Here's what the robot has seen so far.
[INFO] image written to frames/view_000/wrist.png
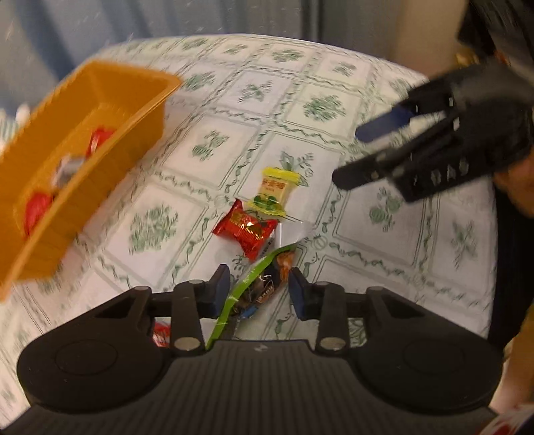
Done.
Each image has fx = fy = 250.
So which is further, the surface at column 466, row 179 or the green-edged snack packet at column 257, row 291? The green-edged snack packet at column 257, row 291.
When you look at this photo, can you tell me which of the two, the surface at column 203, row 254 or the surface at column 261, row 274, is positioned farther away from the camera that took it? The surface at column 203, row 254.
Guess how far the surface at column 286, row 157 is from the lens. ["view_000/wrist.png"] 21.9 cm.
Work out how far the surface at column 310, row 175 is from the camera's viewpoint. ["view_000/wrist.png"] 20.8 cm.
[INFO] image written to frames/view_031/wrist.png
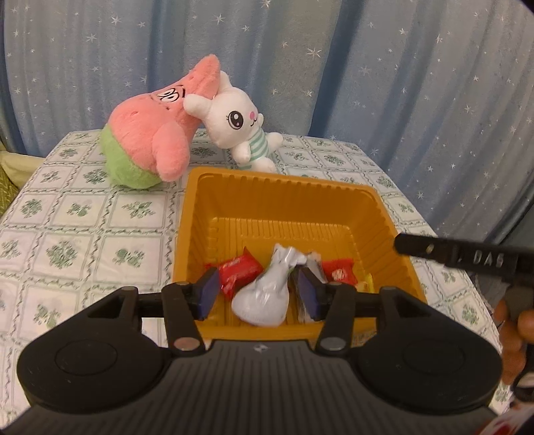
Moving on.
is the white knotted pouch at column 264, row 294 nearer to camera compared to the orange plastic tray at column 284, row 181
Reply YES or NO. YES.
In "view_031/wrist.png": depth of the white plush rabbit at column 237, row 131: 36.1 cm.
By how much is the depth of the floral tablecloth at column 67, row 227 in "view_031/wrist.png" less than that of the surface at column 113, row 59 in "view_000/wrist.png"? 11.7 cm.
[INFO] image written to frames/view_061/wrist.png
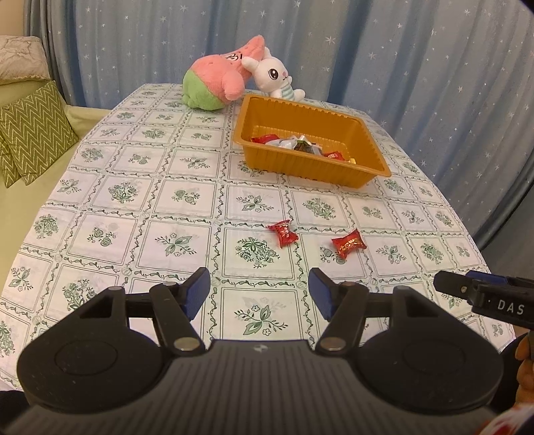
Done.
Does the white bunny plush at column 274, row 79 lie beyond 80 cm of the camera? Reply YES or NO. NO.
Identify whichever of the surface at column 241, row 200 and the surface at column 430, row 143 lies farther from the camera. The surface at column 430, row 143.
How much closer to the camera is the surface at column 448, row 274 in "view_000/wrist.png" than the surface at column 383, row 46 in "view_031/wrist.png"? 33.5 cm.
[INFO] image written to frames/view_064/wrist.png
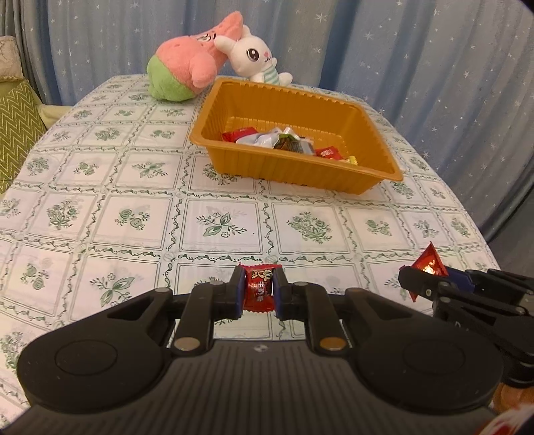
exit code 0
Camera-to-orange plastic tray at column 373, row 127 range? 36.0 cm.
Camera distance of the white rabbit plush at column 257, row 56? 42.9 cm.
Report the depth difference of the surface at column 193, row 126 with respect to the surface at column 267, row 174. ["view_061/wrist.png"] 7.4 cm.
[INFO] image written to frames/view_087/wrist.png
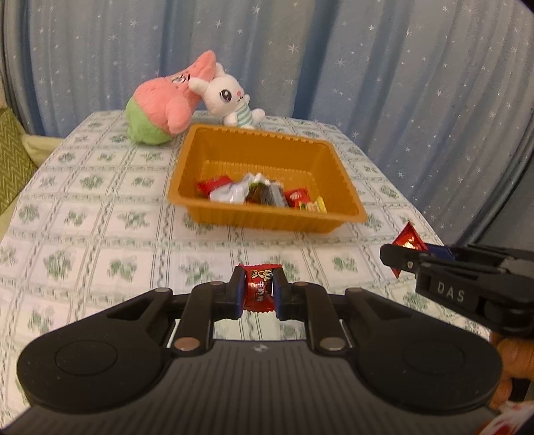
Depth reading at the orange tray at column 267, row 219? 33.5 cm.
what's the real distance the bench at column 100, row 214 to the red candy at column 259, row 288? 30.4 cm.
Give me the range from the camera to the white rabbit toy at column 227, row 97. 47.3 cm.
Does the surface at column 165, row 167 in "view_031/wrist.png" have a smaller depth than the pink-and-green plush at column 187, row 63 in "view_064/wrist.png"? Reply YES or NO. YES.
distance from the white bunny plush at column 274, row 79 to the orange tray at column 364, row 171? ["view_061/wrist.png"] 32.9 cm.
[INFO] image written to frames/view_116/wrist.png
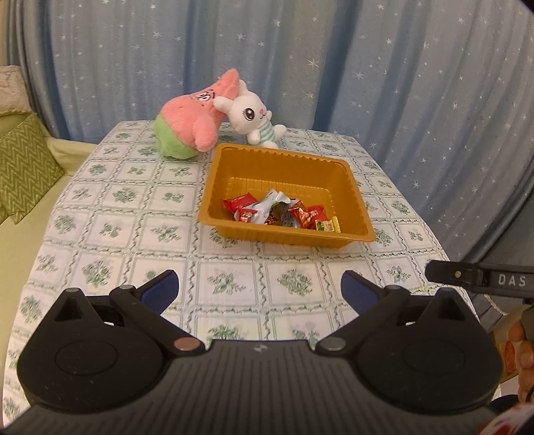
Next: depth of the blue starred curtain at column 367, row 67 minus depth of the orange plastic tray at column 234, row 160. 17.0 cm.
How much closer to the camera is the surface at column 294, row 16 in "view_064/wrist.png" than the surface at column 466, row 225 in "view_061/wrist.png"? 45.3 cm.
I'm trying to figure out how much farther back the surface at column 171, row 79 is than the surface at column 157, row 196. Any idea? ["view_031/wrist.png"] 27.0 cm.
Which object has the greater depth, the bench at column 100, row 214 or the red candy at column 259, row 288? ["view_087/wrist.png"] The bench.
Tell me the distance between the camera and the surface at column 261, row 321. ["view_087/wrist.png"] 25.6 cm.
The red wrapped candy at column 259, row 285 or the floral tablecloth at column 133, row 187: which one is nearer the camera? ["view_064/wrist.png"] The red wrapped candy.
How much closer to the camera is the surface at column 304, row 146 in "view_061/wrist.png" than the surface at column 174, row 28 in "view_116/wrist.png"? 19.8 cm.
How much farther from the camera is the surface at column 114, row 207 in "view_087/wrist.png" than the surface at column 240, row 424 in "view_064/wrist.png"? 29.9 cm.
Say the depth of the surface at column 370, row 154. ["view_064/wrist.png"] 34.5 cm.
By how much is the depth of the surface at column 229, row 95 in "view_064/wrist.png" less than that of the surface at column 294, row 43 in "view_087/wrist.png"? 18.6 cm.
